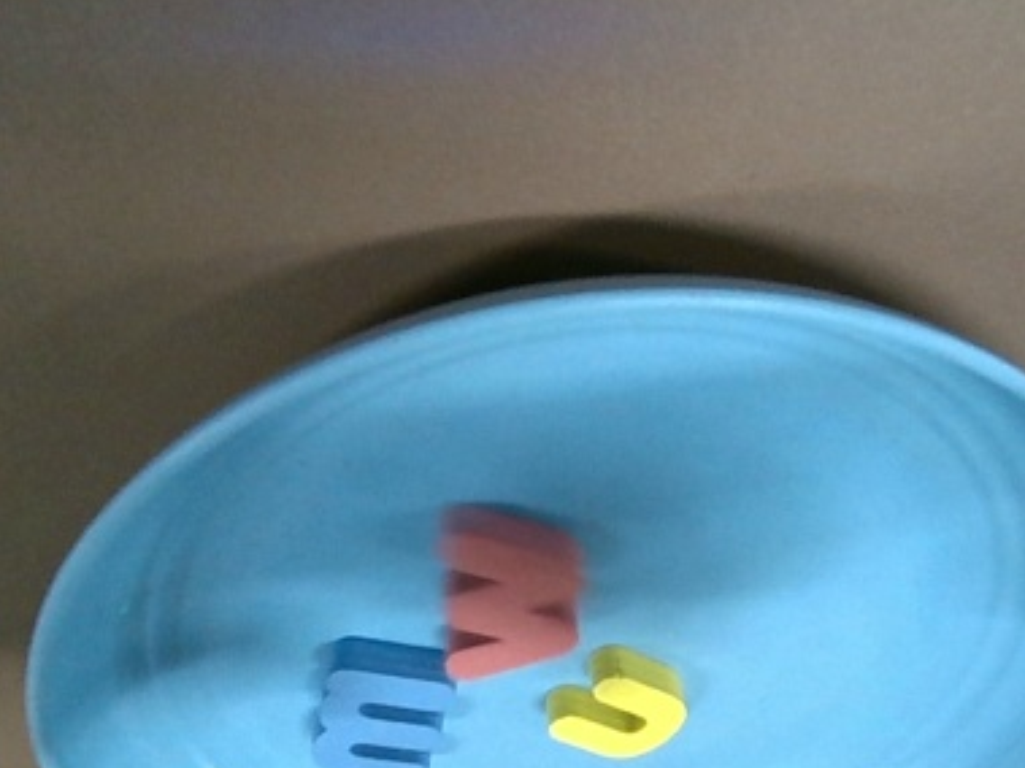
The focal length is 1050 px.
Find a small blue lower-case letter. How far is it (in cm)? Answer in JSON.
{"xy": [390, 690], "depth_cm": 19.5}
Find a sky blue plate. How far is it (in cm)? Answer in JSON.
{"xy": [877, 542], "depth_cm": 19.3}
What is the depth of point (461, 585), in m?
0.18
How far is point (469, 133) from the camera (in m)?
0.14
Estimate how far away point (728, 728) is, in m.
0.23
